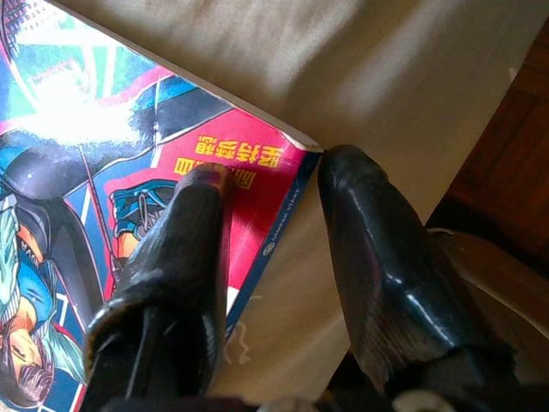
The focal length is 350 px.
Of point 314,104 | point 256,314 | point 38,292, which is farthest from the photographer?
point 38,292

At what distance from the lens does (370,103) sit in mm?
106

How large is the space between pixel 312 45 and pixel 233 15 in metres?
0.027

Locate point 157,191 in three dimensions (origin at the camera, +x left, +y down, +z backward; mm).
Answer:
(40, -4, -119)

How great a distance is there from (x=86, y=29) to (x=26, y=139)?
0.184 feet

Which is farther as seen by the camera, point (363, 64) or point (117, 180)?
point (117, 180)

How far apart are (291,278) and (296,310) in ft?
0.057

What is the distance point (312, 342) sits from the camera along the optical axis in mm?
137

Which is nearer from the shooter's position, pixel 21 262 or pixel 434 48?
pixel 434 48

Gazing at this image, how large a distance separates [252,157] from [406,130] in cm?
5.3

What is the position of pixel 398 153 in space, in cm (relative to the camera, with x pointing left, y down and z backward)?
(-4.3, -1.7, -11.5)

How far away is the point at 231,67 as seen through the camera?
107 millimetres

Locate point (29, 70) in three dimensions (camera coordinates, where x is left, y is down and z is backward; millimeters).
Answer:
(95, -52, -135)

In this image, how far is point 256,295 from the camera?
0.391ft

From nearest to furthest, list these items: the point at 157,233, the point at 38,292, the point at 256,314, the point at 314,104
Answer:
the point at 157,233 → the point at 314,104 → the point at 256,314 → the point at 38,292

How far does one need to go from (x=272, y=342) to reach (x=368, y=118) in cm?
9.1

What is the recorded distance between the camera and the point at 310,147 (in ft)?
0.330

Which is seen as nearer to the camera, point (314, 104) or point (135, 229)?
point (314, 104)

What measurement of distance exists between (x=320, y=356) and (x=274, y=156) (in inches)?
3.60

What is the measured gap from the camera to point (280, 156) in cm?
10.1

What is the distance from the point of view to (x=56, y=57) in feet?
0.421

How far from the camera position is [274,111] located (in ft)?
0.335

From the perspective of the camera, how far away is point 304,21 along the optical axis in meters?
0.101
